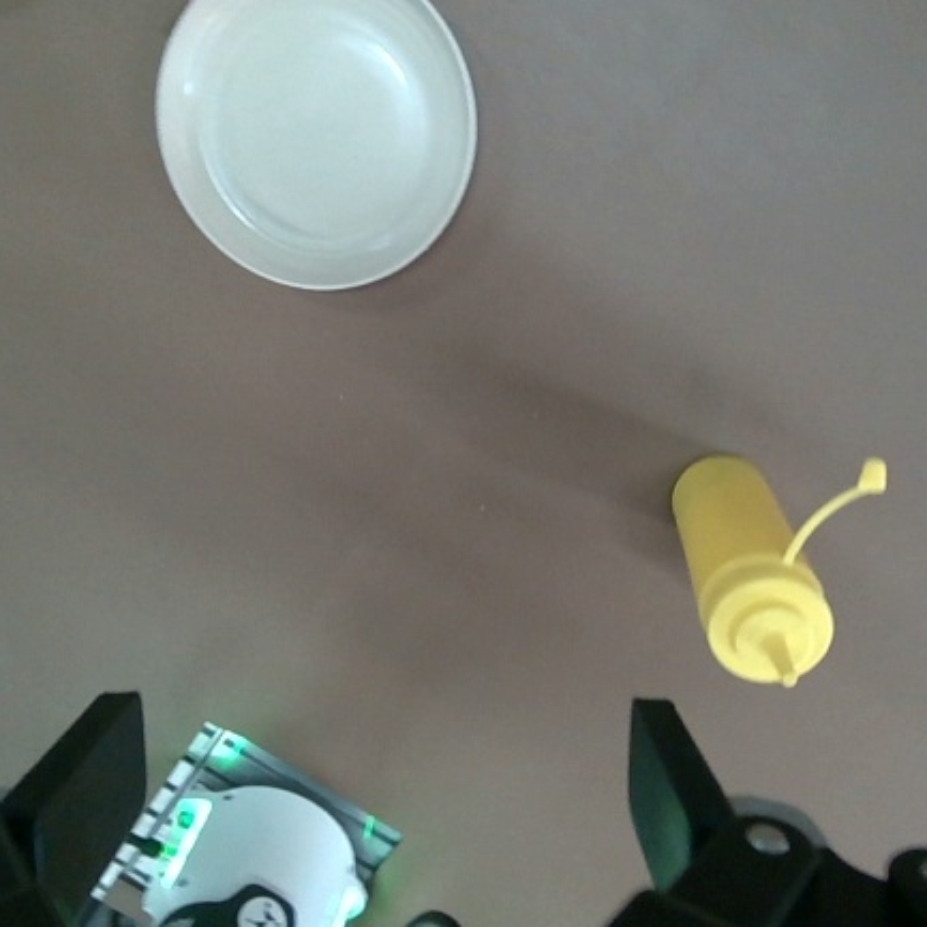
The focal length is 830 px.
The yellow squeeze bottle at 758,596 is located 30.2 centimetres from the end effector's fingertips.
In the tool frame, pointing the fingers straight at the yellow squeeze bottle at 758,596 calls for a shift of 16.9 centimetres right and 5.9 centimetres down.
